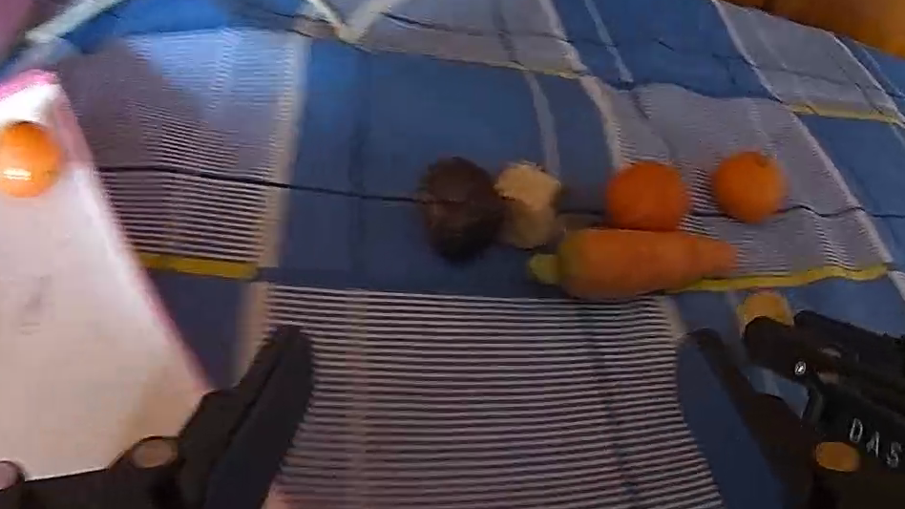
Measured across, the carrot comes to 2.7 centimetres.
A straight line from the carrot at <596, 262> to the orange fruit at <643, 197> would be 4.6 centimetres long.
